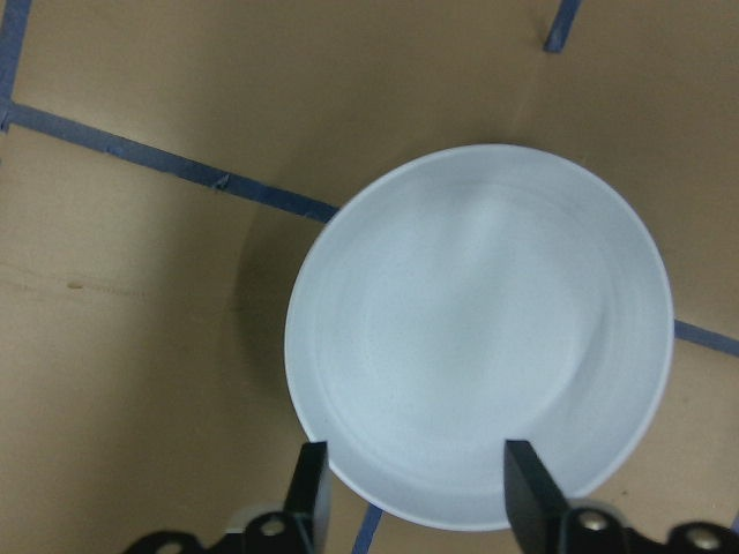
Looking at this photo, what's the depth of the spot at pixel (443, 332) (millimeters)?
about 298 mm
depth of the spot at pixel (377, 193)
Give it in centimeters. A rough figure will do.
about 25 cm
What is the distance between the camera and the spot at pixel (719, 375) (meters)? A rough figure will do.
about 0.34 m
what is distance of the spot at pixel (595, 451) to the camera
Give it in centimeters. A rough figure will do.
about 30 cm
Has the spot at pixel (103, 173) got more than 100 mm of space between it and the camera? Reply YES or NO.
YES
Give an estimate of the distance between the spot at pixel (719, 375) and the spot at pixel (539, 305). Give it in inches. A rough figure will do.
about 5 in
